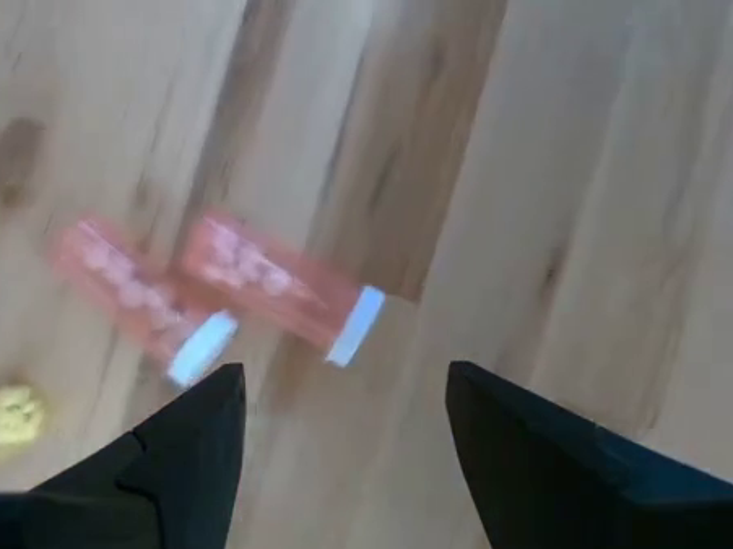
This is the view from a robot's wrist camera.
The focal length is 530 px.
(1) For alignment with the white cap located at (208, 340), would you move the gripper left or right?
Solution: Left
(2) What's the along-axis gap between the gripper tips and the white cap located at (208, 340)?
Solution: 5.0cm
